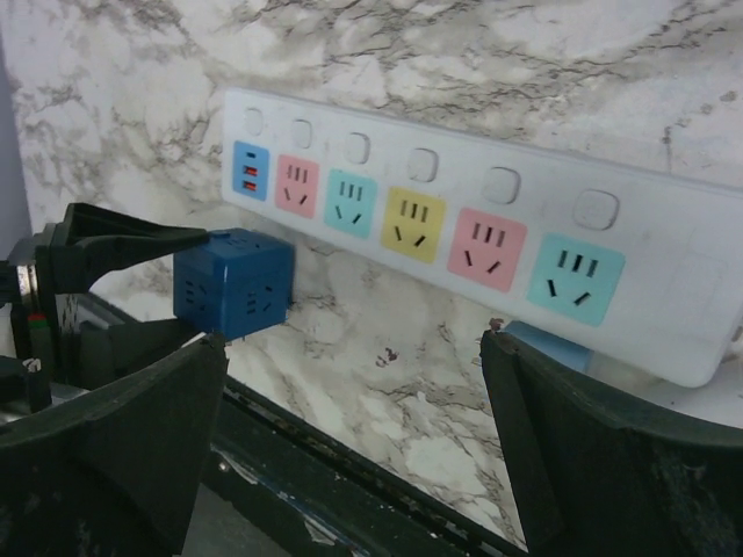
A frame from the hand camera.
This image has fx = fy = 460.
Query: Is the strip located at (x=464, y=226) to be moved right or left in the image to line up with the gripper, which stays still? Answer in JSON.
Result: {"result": "left"}
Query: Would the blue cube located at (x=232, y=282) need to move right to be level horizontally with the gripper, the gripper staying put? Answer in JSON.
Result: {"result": true}
